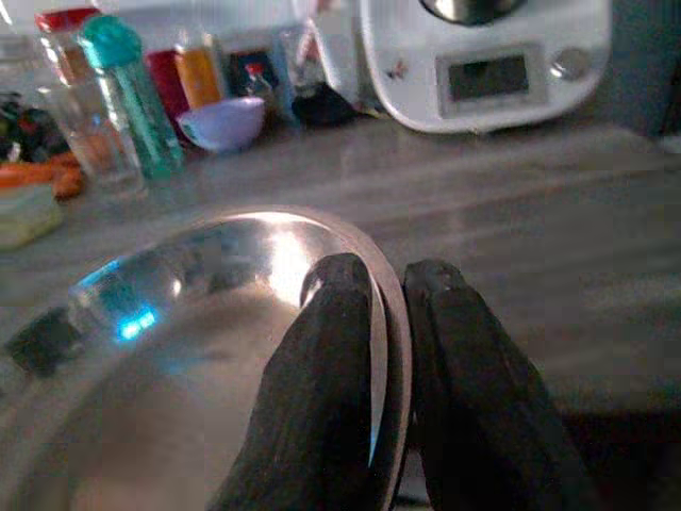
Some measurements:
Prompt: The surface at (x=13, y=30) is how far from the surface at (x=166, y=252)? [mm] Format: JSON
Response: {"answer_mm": 834}

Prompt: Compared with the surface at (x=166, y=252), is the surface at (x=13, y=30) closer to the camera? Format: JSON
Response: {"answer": false}

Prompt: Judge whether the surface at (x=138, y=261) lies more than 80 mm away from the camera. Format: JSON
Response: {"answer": true}

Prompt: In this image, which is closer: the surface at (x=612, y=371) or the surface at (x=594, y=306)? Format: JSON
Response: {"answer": "surface at (x=612, y=371)"}

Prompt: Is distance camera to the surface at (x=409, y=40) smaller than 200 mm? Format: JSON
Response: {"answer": false}

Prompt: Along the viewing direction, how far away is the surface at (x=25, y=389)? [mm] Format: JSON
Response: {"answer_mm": 172}

